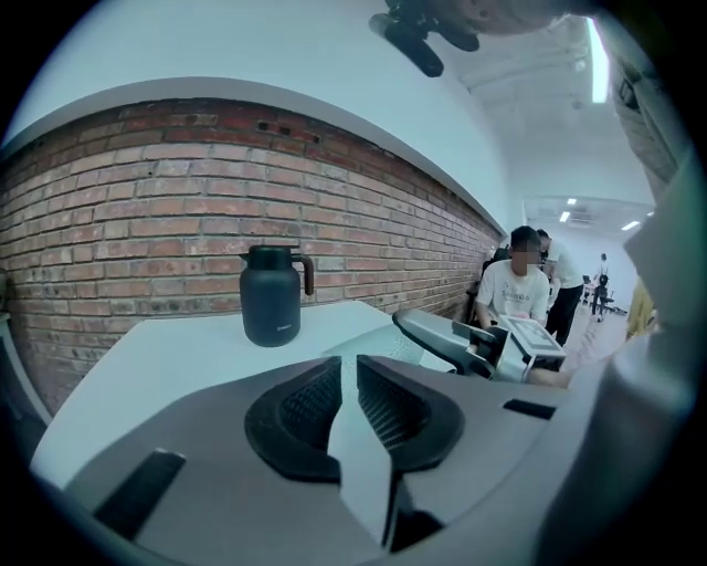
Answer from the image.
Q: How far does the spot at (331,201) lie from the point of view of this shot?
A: Looks like 576 millimetres.
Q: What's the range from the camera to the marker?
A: This image doesn't seem to have a marker in it.
